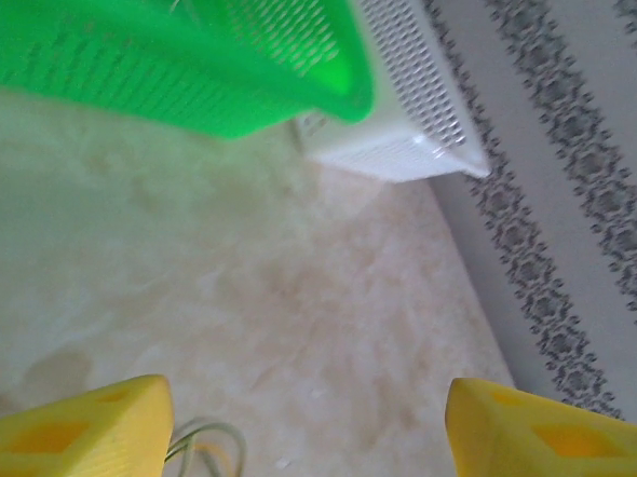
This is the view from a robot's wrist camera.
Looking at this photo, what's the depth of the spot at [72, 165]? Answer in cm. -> around 19.5 centimetres
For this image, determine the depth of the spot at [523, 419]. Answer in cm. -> around 7.2 centimetres
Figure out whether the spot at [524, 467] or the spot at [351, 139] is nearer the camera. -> the spot at [524, 467]
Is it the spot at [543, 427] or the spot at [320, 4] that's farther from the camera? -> the spot at [320, 4]
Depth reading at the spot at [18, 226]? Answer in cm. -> around 16.7 centimetres
